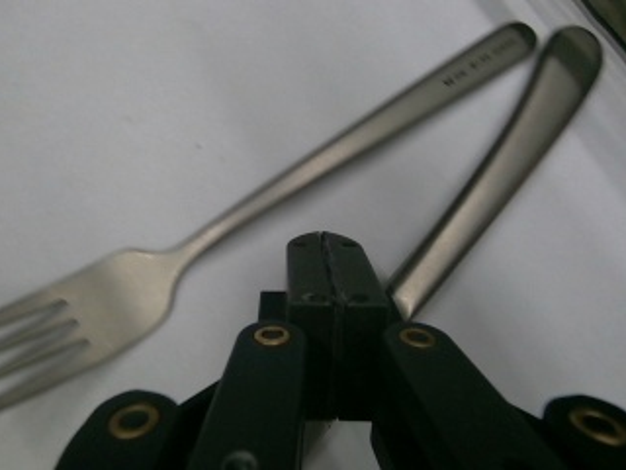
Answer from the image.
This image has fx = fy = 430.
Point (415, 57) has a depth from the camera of 133 mm.
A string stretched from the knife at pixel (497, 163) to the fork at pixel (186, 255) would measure 91 mm.
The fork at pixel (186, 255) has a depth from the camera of 108 mm.
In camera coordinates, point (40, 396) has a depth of 96 mm.
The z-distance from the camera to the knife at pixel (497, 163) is 126 mm.
